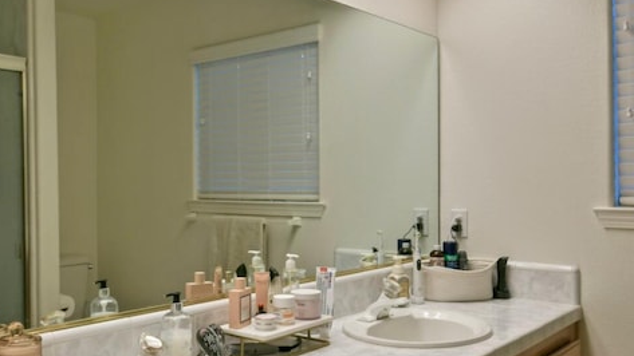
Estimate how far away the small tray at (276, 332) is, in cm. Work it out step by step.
Edges: (221, 330), (332, 327)
Physical span ≈ 28.2 cm
Span in the image = √((332 − 221)² + (330 − 327)²) = 111 px
Focal length ≈ 670 px
Distance from the camera = focal length × physical span ÷ span in the image = 670 × 28.2 ÷ 111 = 170.2 cm
